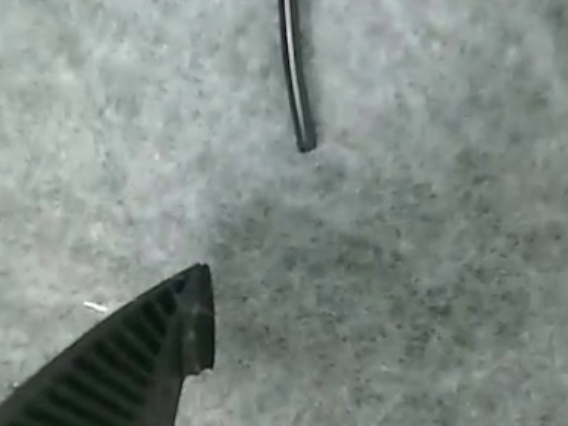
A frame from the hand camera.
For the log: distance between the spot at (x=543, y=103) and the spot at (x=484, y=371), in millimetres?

My estimate is 54 millimetres.

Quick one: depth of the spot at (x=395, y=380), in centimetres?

13.6 centimetres from the camera.

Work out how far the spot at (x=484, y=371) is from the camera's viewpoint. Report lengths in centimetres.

That's 13.8 centimetres.

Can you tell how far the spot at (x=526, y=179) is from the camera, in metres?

Roughly 0.130 metres.

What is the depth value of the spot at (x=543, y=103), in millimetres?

About 127 millimetres from the camera.

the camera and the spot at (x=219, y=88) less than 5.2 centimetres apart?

No.

